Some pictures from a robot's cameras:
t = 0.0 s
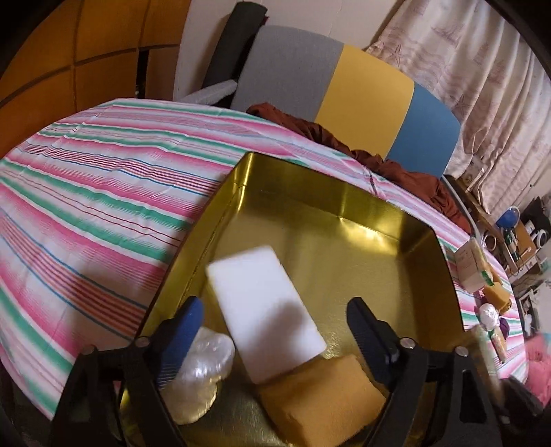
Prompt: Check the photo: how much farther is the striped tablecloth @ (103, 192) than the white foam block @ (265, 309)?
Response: 5.1 cm

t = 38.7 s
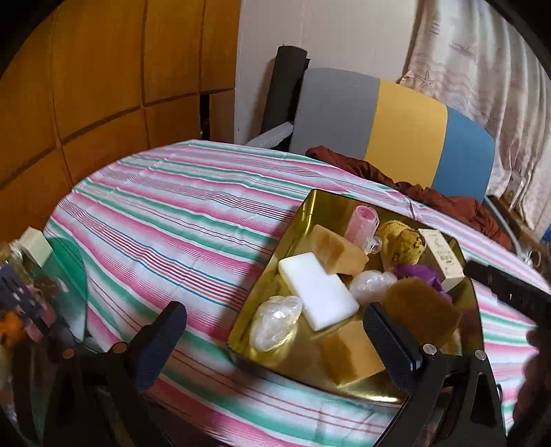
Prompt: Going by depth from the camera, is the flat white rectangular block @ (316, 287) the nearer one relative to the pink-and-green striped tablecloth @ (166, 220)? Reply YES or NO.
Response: YES

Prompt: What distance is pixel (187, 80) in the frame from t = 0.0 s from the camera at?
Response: 94.2 cm

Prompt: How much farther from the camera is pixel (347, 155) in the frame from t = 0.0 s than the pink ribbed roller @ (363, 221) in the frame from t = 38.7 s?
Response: 19.8 cm

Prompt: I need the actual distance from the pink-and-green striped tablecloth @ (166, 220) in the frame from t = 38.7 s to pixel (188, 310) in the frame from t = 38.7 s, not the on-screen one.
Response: 18.6 cm

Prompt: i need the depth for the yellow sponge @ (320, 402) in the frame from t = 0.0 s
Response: 9.3 cm

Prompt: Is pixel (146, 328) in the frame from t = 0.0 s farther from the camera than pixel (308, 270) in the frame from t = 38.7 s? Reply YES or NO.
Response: NO

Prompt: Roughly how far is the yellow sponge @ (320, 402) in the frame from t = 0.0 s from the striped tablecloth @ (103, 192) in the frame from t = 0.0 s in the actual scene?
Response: 30.3 cm

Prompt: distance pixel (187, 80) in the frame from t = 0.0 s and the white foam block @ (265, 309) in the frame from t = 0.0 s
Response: 140.3 cm

